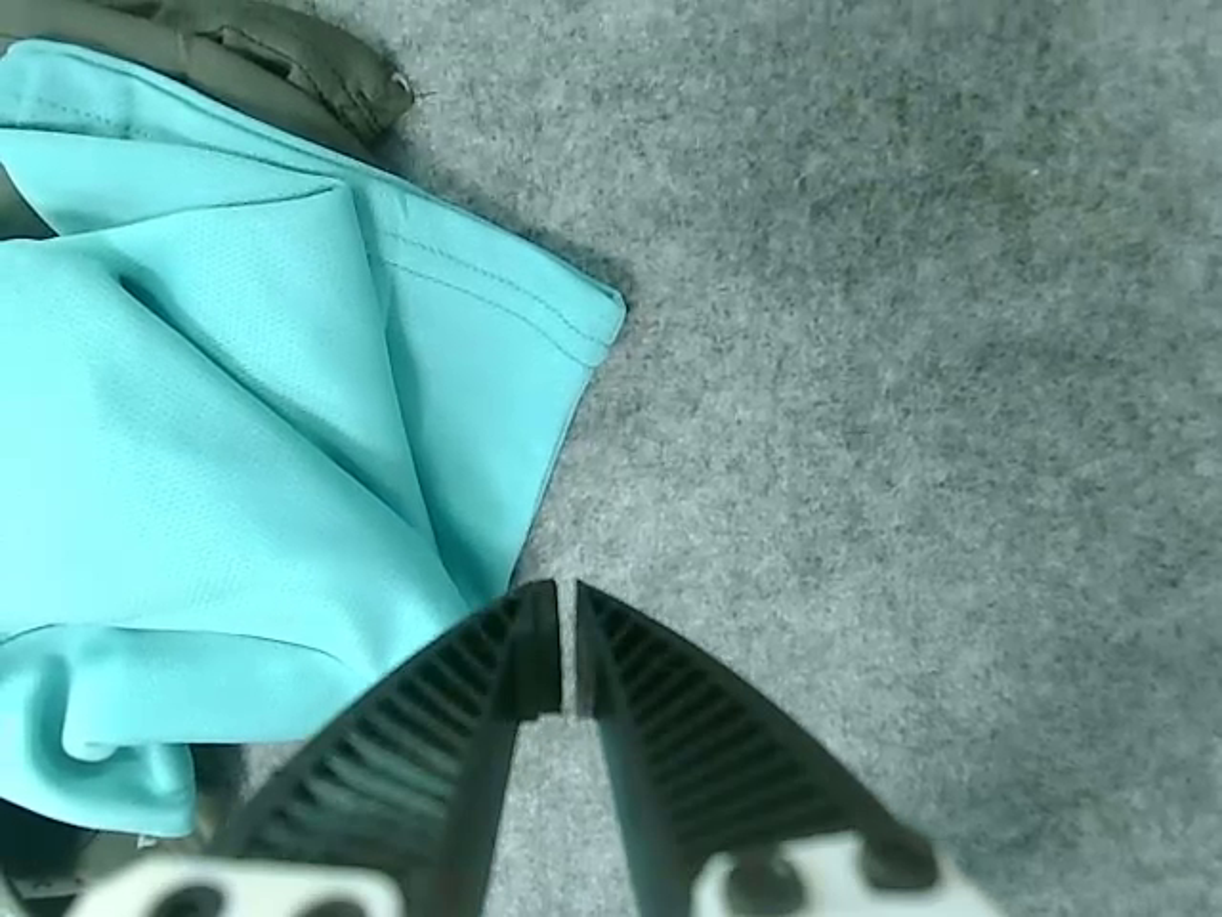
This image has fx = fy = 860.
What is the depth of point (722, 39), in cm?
16.8
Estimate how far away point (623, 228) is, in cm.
17.9
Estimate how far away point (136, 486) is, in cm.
15.7
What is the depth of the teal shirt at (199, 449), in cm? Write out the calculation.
Real size ≈ 13.8 cm
Endpoints: (44, 812), (327, 152)
Size in the image = √((327 − 44)² + (812 − 152)²) = 718 px
Distance = focal length × real size / size in the image = 860 × 13.8 / 718 = 16.5 cm
